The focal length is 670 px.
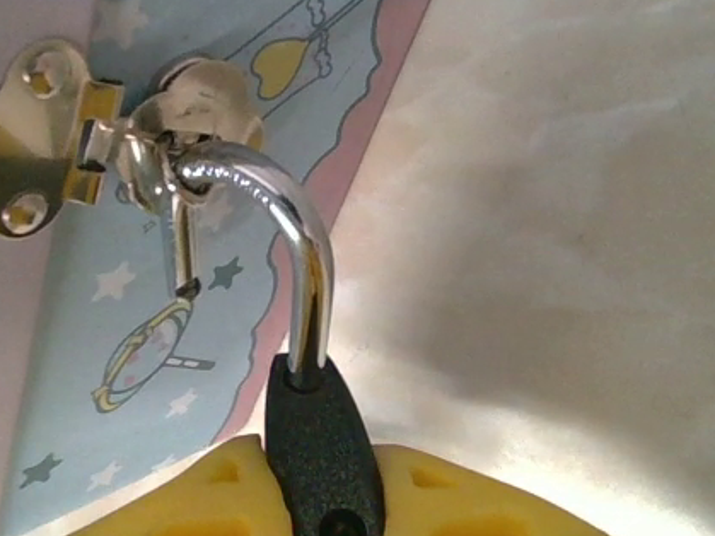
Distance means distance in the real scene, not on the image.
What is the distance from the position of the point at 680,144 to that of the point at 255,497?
7.0 cm

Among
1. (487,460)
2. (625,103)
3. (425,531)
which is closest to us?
(425,531)

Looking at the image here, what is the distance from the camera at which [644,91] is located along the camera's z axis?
3.60 inches

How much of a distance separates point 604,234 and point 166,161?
62 mm

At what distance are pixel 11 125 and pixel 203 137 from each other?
23mm

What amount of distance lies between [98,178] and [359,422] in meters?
0.04

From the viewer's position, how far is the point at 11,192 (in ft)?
0.23

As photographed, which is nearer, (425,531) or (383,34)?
(425,531)

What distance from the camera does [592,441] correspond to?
0.10 m

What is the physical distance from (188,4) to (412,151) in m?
0.05

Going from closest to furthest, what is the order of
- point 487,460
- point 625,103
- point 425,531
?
point 425,531 → point 625,103 → point 487,460

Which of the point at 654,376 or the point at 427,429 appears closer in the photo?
the point at 654,376

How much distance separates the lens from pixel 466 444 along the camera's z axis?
11.8 centimetres

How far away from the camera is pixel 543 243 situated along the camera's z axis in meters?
0.10

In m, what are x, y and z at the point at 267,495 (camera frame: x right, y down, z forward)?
(-0.010, 0.026, 0.077)

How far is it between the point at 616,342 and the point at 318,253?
47mm

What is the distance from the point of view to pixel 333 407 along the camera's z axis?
0.283 ft

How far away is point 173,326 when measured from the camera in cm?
10.7

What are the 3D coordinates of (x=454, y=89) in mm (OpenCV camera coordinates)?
(15, -29, 108)

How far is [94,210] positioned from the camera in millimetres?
79

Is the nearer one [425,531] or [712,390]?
[425,531]

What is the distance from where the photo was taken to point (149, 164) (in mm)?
75

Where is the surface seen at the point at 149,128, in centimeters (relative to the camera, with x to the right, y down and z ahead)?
(-2.4, -1.6, 7.4)
